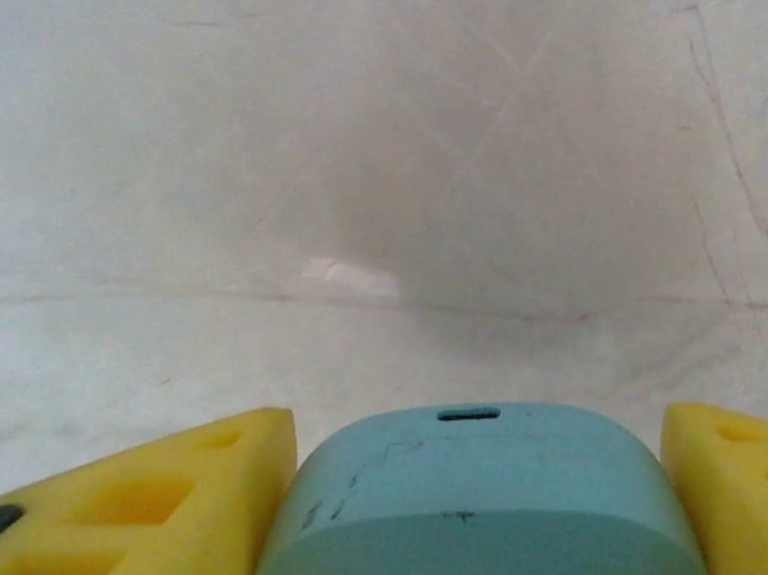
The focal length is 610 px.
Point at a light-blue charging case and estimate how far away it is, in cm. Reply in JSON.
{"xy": [524, 490], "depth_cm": 6.6}
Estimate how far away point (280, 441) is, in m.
0.086
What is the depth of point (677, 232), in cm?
10.9
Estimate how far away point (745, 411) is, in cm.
12.2
